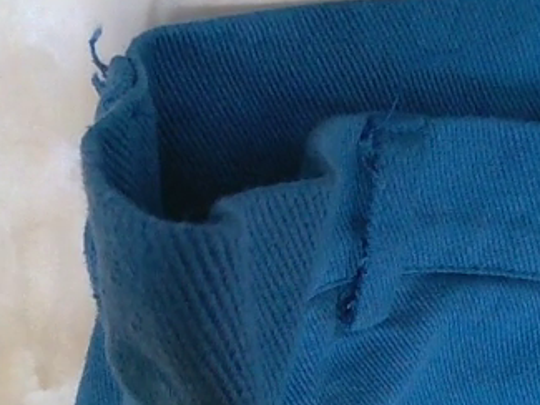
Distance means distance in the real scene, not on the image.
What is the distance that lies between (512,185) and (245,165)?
0.212ft

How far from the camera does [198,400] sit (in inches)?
3.14

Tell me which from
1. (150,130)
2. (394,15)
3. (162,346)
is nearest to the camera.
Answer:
(162,346)

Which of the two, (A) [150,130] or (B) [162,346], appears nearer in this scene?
(B) [162,346]

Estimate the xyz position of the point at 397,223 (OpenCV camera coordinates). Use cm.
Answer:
(2.9, 0.5, 15.0)

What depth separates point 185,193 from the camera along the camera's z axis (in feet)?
0.454

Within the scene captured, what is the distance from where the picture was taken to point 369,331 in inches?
6.15

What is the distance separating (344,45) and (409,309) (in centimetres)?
6.4

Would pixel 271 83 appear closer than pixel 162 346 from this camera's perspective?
No

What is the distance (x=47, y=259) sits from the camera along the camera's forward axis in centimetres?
13.6

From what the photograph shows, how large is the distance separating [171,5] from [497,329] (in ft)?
0.370

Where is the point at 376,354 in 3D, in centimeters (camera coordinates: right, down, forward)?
(2.6, 3.7, 15.8)

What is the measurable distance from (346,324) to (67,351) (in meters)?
0.065

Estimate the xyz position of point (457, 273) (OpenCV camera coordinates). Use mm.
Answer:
(45, 17, 161)

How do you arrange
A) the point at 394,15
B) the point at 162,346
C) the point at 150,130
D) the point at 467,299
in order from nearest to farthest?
the point at 162,346
the point at 150,130
the point at 394,15
the point at 467,299

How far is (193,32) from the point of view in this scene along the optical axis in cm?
12.9

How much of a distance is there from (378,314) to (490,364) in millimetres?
40

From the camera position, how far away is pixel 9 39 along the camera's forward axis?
0.391ft

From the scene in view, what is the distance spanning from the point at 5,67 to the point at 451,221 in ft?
0.335

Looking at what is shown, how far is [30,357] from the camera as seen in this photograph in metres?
0.142

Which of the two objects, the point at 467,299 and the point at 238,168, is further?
the point at 467,299

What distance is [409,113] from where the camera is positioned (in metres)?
0.147

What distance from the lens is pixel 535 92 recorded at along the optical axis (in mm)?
157
